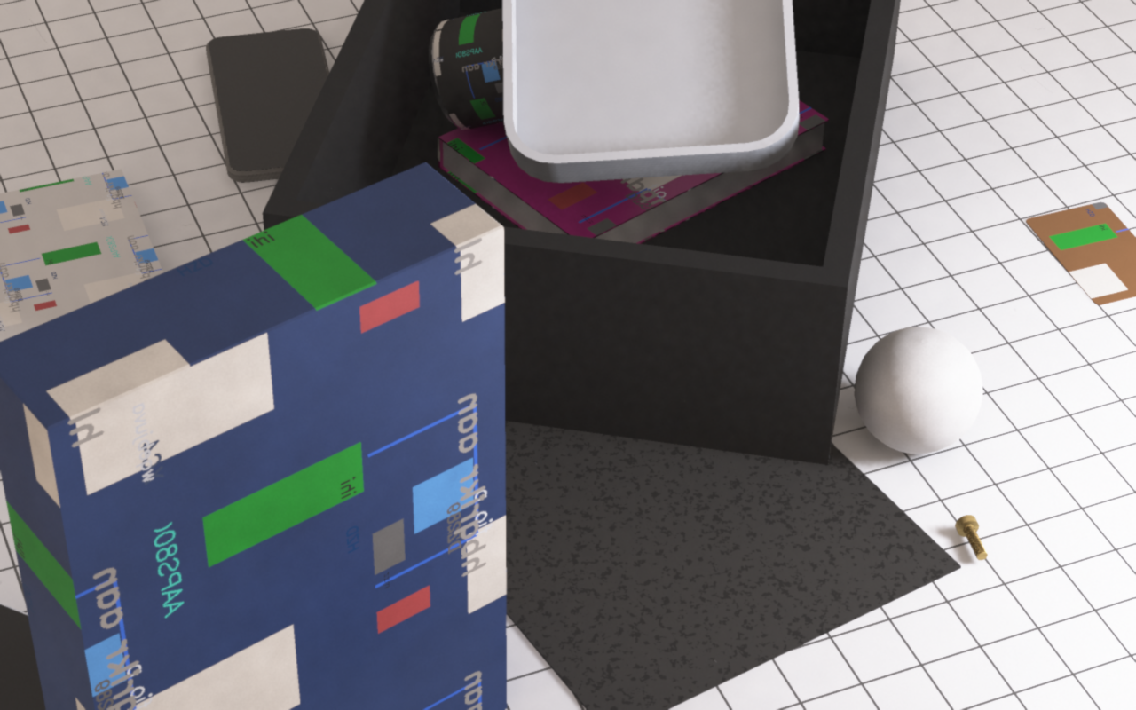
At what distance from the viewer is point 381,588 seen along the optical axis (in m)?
1.038

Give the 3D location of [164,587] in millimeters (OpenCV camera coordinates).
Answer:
(-158, 91, 952)

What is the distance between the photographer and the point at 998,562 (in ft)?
4.026

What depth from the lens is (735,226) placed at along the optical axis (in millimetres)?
1430

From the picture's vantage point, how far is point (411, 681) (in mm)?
1088

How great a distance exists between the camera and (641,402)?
4.183ft

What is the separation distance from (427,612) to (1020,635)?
1.014 feet

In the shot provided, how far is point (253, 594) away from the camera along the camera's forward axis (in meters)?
0.988

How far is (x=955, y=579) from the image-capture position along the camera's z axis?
1217 mm

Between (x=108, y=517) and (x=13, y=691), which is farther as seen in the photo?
(x=13, y=691)

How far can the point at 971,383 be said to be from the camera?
4.113 ft

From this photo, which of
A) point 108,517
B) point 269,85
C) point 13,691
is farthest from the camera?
point 269,85

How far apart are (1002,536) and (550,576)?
233mm

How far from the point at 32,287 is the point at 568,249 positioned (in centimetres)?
33.5

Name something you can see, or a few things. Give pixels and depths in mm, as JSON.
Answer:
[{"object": "ball", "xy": [918, 390], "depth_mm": 1243}, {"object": "card", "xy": [1092, 249], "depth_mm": 1423}]

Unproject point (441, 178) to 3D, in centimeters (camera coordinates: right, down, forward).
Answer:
(-5.1, -7.2, 98.6)

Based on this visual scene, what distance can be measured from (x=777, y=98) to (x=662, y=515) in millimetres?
256

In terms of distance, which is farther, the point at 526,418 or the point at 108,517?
the point at 526,418
